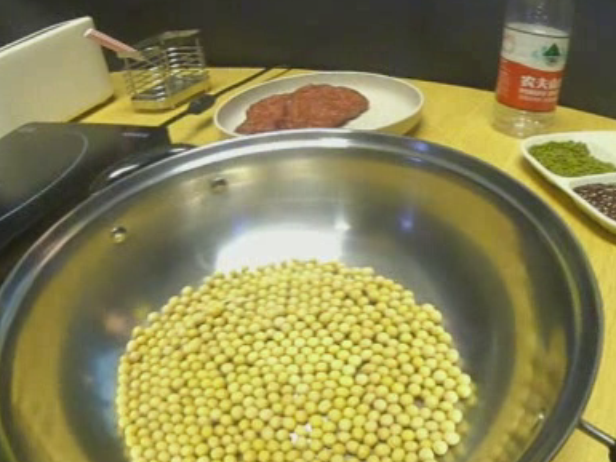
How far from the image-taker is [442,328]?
0.231m

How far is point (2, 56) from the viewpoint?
515 millimetres

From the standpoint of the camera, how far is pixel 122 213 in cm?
27.2

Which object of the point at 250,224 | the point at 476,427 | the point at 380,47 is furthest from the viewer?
the point at 380,47

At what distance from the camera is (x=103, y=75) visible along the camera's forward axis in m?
0.664

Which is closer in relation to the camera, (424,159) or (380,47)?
(424,159)

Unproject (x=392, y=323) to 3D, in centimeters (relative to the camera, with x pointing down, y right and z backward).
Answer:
(5.0, 4.0, -23.8)

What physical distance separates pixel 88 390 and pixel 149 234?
0.103 m

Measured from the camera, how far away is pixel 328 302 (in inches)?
10.07

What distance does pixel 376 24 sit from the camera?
0.618m

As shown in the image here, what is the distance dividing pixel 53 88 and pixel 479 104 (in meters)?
0.523

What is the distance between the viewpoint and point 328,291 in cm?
26.2

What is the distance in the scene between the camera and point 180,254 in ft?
0.929

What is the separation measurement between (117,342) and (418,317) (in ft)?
0.500

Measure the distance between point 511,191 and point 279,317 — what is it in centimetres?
13.2

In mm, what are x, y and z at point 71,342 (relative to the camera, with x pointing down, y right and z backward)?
(55, -117, -228)

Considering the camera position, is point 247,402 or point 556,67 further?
point 556,67

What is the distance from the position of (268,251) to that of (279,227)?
0.017 meters

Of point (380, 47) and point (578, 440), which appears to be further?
point (380, 47)

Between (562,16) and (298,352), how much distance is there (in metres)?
0.397

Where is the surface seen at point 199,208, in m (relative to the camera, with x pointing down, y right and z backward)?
(-0.016, -0.061, -0.289)

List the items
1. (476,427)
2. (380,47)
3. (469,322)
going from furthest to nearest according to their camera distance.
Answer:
(380,47), (469,322), (476,427)

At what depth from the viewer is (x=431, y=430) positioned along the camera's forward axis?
0.187 m
